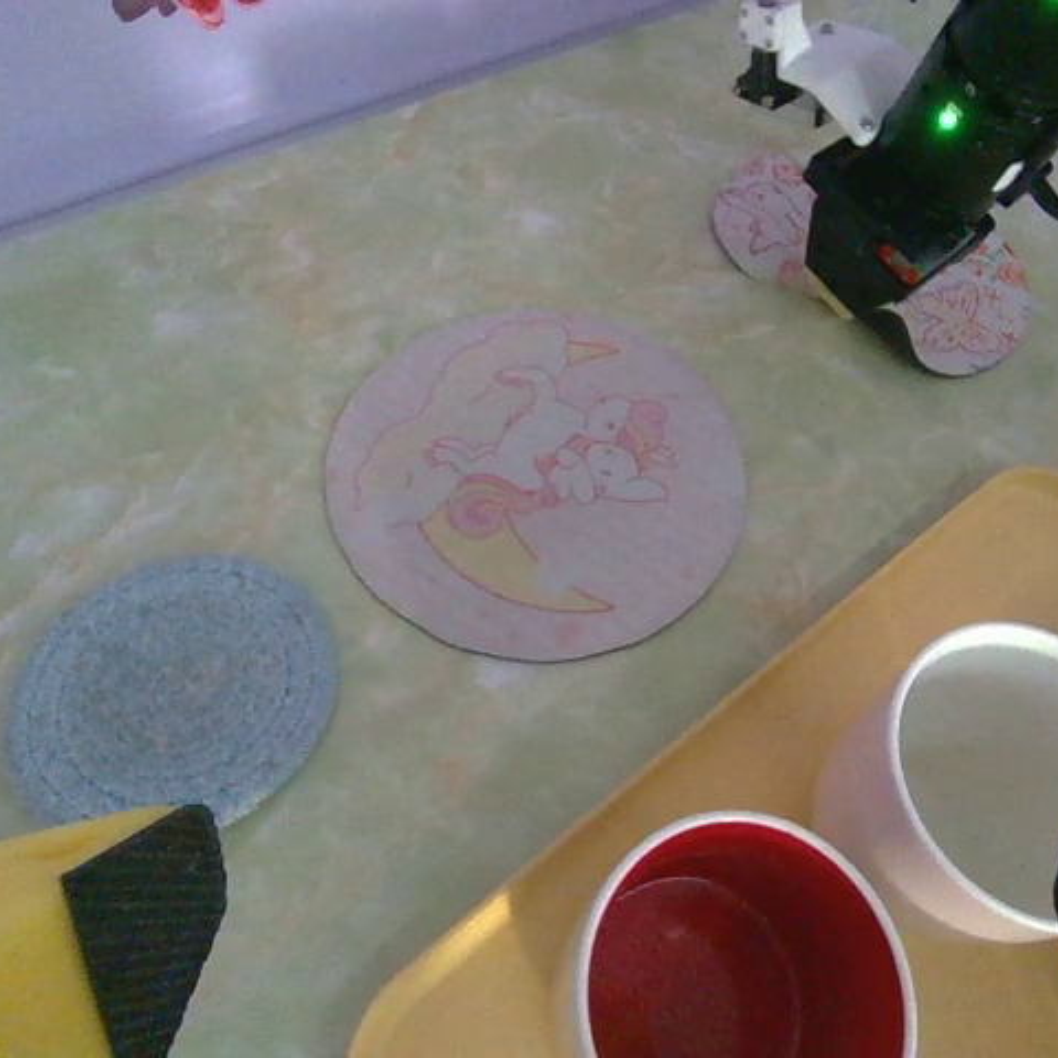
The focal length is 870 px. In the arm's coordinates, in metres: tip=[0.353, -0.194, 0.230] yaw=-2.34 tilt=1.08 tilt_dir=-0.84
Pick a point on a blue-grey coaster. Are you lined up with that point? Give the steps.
Blue-grey coaster: pixel (175, 684)
Going straight down, the gripper lands at: (558, 961)
Gap right in the image: about -0.137 m
Gap up in the image: about 0.087 m
Image right, in the arm's axes = (cos(yaw), sin(yaw)) = (cos(-2.34), sin(-2.34)) = (-0.696, -0.718)
Image up, in the arm's axes = (-sin(yaw), cos(yaw)) = (0.718, -0.696)
Move = gap right * image right + gap up * image up = -0.137 * (-0.696, -0.718) + 0.087 * (0.718, -0.696) = (0.158, 0.038) m
Target = tip + move = (0.353, -0.194) + (0.158, 0.038) = (0.511, -0.156) m
Length of the move = sqrt(0.158^2 + 0.038^2) = 0.163 m
Lined up (within 0.02 m)? 0.163 >= 0.02, so no
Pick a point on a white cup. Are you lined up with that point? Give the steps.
White cup: pixel (1012, 772)
Going straight down, the gripper lands at: (558, 961)
Gap right in the image: about 0.144 m
Gap up in the image: about 0.060 m
Image right, in the arm's axes = (cos(yaw), sin(yaw)) = (cos(-2.34), sin(-2.34)) = (-0.696, -0.718)
Image up, in the arm's axes = (-sin(yaw), cos(yaw)) = (0.718, -0.696)
Move = gap right * image right + gap up * image up = 0.144 * (-0.696, -0.718) + 0.060 * (0.718, -0.696) = (-0.057, -0.145) m
Target = tip + move = (0.353, -0.194) + (-0.057, -0.145) = (0.296, -0.339) m
Length of the move = sqrt((-0.057)^2 + (-0.145)^2) = 0.156 m
Lined up (within 0.02 m)? 0.156 >= 0.02, so no
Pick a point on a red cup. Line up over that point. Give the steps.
Red cup: pixel (743, 948)
Going straight down, the gripper lands at: (558, 961)
Gap right in the image: about 0.062 m
Gap up in the image: about 0.010 m
Image right, in the arm's axes = (cos(yaw), sin(yaw)) = (cos(-2.34), sin(-2.34)) = (-0.696, -0.718)
Image up, in the arm's axes = (-sin(yaw), cos(yaw)) = (0.718, -0.696)
Move = gap right * image right + gap up * image up = 0.062 * (-0.696, -0.718) + 0.010 * (0.718, -0.696) = (-0.036, -0.051) m
Target = tip + move = (0.353, -0.194) + (-0.036, -0.051) = (0.317, -0.245) m
Length of the move = sqrt((-0.036)^2 + (-0.051)^2) = 0.062 m
Already lined up (within 0.02 m)? 0.062 >= 0.02, so no
